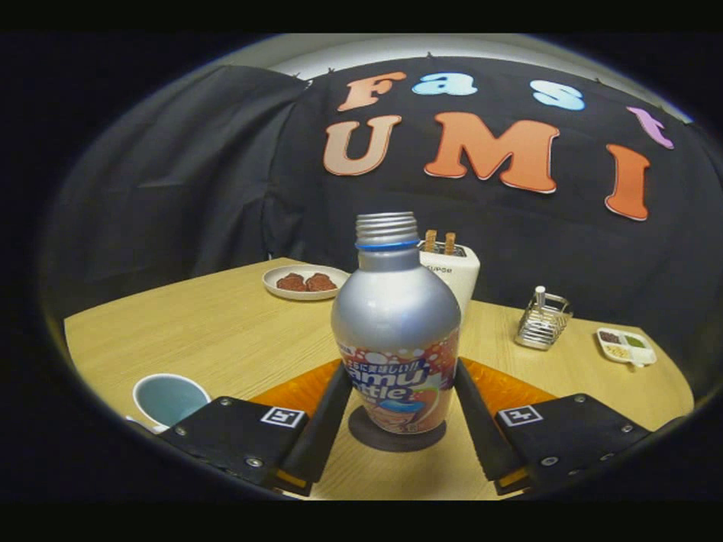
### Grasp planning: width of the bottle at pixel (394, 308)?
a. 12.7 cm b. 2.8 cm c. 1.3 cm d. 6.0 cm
d.

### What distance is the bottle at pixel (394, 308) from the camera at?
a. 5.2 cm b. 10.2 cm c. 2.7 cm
b.

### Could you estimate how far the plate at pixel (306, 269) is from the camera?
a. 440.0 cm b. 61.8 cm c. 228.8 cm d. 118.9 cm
b.

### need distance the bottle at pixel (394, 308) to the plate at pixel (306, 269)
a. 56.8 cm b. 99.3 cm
a.

